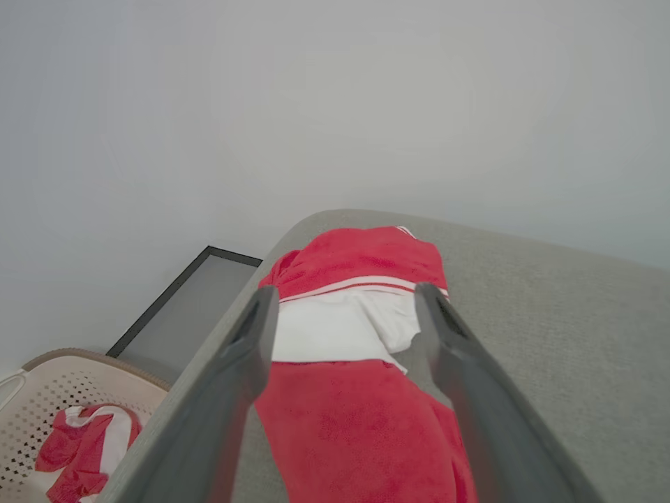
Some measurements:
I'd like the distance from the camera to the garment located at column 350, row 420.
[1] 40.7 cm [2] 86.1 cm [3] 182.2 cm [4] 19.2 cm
4
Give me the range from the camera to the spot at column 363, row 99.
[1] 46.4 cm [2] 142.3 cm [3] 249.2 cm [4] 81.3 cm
1
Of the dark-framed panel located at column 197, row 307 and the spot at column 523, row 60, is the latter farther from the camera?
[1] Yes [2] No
2
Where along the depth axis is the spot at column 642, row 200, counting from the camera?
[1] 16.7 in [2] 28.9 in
1
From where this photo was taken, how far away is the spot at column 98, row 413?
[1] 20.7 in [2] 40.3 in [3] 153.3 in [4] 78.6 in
1
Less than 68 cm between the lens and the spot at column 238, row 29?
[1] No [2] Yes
2
